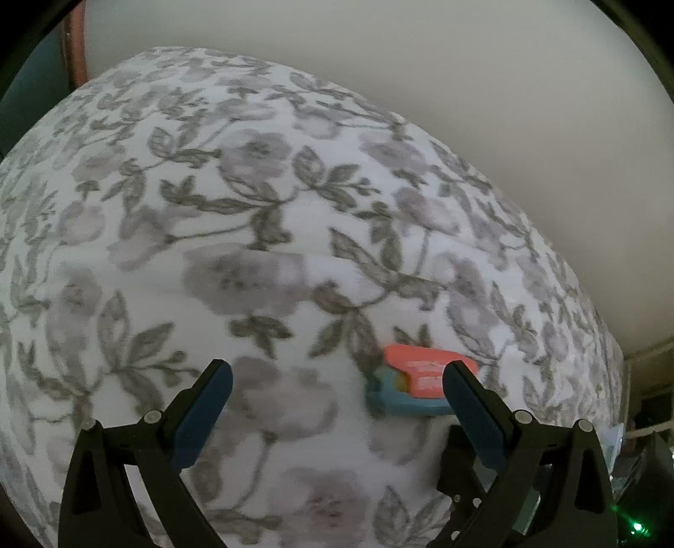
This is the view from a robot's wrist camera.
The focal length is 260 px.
far object the surface at column 266, row 225 vs the surface at column 178, row 459: the surface at column 266, row 225
nearer to lens (the surface at column 166, row 415 / the surface at column 448, row 135): the surface at column 166, row 415
the surface at column 421, row 478 depth value: 13.2 centimeters
